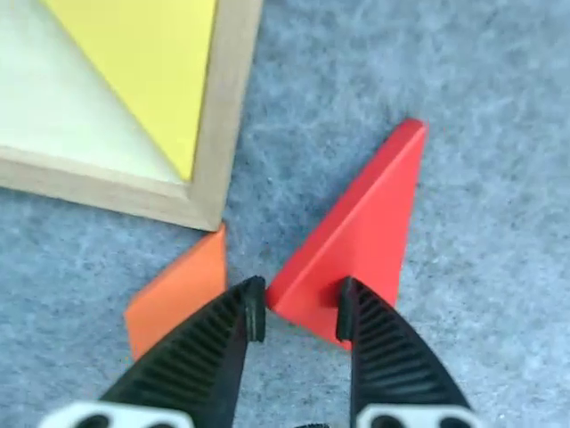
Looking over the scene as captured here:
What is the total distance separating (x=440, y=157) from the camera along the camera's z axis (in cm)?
11.8

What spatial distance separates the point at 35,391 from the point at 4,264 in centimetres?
6.6

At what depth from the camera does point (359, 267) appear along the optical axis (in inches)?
4.78

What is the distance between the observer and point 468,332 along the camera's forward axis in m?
0.151

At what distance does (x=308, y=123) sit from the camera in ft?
0.371

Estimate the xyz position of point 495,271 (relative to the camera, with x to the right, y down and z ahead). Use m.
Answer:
(0.068, 0.020, 0.138)

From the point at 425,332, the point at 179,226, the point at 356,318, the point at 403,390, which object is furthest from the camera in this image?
the point at 425,332

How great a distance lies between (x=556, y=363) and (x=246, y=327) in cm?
13.0

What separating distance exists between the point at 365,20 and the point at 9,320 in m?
0.160

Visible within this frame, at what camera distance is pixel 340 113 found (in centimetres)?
11.2

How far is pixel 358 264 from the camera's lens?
0.121 m

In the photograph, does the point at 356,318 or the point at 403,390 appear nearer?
the point at 403,390

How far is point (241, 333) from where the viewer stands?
103 mm

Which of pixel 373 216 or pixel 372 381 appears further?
pixel 373 216

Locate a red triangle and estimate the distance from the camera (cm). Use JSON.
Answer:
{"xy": [362, 232], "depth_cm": 11.5}

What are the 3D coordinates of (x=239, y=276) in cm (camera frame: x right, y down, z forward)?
(-2.0, 2.2, 13.9)

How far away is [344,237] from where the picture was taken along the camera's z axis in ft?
0.371

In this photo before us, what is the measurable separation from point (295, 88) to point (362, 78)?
18mm
